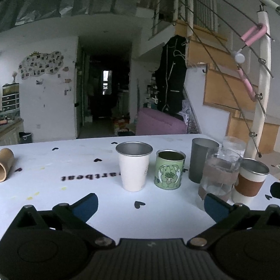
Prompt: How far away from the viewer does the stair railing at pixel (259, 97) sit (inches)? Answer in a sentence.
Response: In camera coordinates, the stair railing at pixel (259, 97) has a depth of 19.6 in.

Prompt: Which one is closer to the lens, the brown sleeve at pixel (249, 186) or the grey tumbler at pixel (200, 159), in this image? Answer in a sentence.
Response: For the brown sleeve at pixel (249, 186) versus the grey tumbler at pixel (200, 159), closer to the camera is the brown sleeve.

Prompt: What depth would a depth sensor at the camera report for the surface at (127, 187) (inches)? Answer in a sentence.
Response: The surface at (127, 187) has a depth from the camera of 14.0 in.

